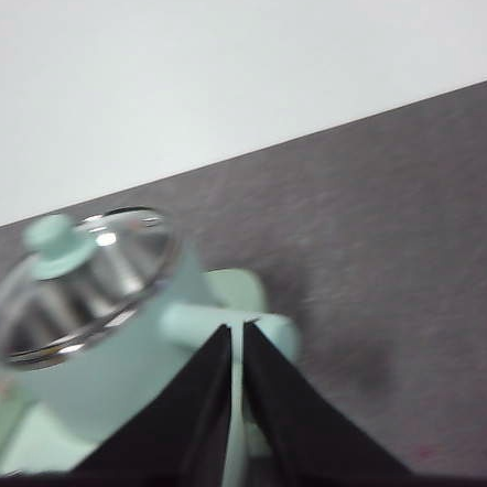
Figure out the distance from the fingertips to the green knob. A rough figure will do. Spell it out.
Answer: Twenty-four centimetres.
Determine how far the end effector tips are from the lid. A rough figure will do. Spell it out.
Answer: Twenty-four centimetres.
